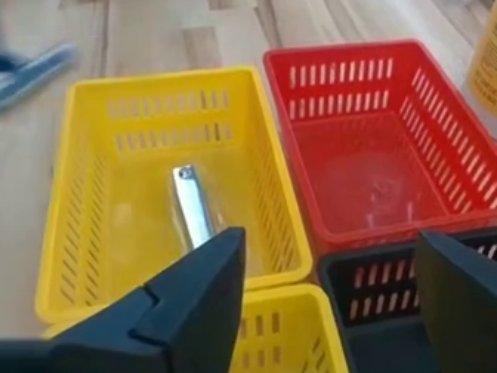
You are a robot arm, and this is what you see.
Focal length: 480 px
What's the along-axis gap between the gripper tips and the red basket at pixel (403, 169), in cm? 20.9 cm.
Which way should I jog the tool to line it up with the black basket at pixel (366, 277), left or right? Right.
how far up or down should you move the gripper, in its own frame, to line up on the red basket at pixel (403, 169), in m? 0.062 m down.
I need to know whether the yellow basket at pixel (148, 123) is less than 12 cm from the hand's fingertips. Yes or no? No.
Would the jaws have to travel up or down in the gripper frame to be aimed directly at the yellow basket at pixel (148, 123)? Down.
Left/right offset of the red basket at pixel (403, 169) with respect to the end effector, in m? 0.062 m right.
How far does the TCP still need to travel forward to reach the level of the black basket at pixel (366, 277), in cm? 9.4 cm.
